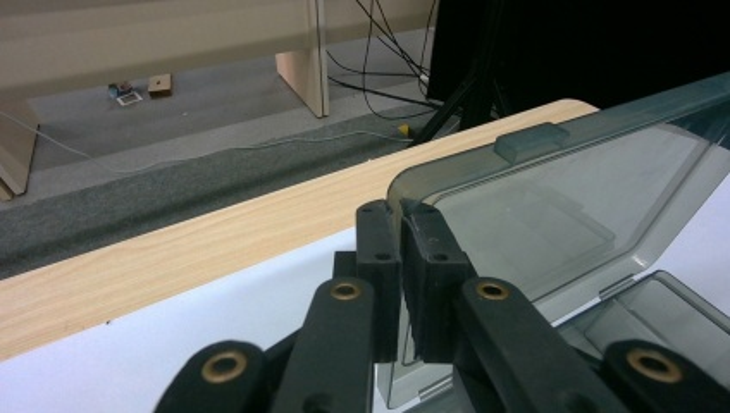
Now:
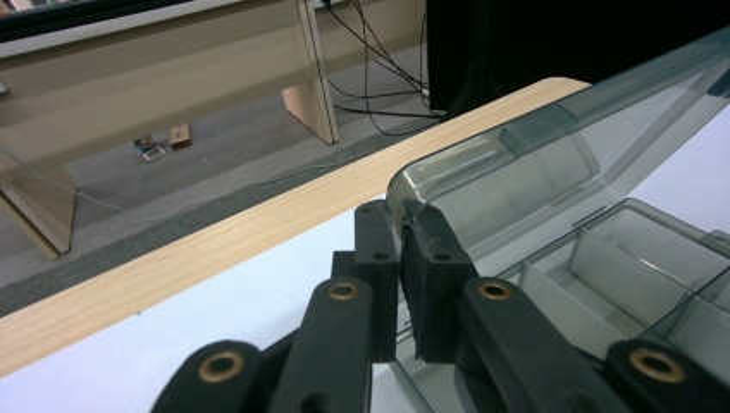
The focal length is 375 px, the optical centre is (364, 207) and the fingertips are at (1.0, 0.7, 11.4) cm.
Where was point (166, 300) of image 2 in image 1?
[141, 309]
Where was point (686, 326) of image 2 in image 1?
out of view
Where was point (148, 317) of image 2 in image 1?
[120, 328]
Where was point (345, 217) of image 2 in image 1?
[346, 234]
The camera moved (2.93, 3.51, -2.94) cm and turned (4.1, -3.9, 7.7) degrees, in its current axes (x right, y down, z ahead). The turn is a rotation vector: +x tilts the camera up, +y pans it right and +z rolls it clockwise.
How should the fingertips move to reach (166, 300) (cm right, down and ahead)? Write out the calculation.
Match in image 1: (141, 309)
Lens distortion: small
Without the rotation = (141, 309) rotated by (-4.1, 3.9, -7.7) degrees = (186, 361)
Shift in y = 361 - 300 = 61 px
Pixels from centre = 361 - 207 = 154 px
Depth = (focal length * move down - pixels from centre * move ahead) / shift = (375 * 3.51 - 154 * (-2.94)) / 61 = (1316.25 - (-452.76)) / 61 = 1769.01 / 61 = 29.0 cm
Right of the camera ≈ -15.5 cm
Down from the camera ≈ 7.3 cm
Offset = (right, down, depth) - fingertips = (-15.5, 7.3, 29.0) - (1.0, 0.7, 11.4) = (-16.5, 6.6, 17.6) cm
If I closed now, would that point be between the fingertips? no
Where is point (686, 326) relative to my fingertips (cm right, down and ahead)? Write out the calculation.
Match in image 1: out of view, so can't triangulate
Depth ≈ 19.8 cm
Right of the camera ≈ 17.2 cm
Down from the camera ≈ 6.4 cm
Offset = (right, down, depth) - fingertips = (17.2, 6.4, 19.8) - (1.0, 0.7, 11.4) = (16.2, 5.7, 8.4) cm
If I closed now, would that point be between the fingertips? no
